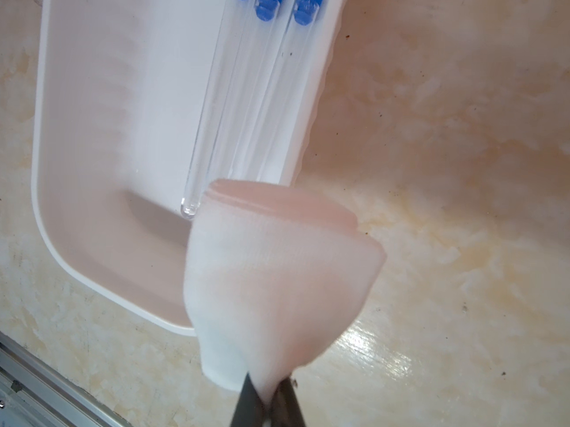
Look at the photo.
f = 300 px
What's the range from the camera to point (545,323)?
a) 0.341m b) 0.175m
b
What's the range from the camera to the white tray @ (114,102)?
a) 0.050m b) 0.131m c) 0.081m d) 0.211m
d
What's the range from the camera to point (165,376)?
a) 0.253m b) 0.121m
a
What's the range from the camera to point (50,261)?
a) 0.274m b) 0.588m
a
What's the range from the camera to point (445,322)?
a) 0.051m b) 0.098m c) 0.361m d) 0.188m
d
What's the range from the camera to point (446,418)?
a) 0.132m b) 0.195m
b
